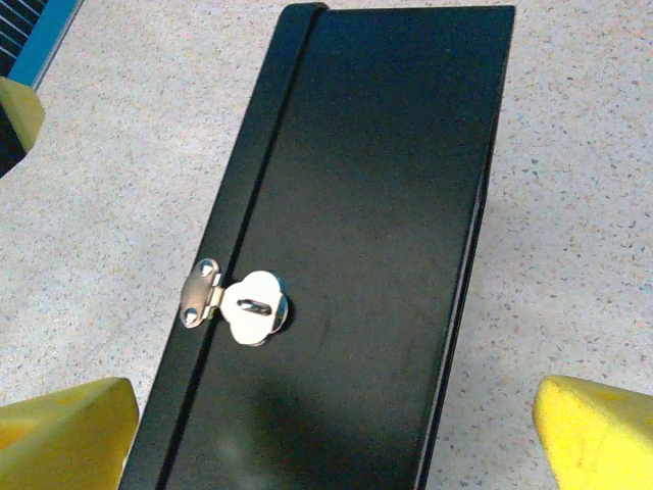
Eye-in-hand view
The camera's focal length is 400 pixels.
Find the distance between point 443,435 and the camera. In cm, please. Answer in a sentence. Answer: Point 443,435 sits 25.5 cm from the camera.
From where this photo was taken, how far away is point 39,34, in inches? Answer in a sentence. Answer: The camera sees point 39,34 at a depth of 23.2 in.
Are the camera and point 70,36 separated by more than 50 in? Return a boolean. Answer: false
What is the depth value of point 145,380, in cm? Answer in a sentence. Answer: Point 145,380 appears at a camera distance of 34.3 cm.
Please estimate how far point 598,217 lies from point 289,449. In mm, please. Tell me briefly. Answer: Straight-line distance, point 598,217 to point 289,449: 251 mm.
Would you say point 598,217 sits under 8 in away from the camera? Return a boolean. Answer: false
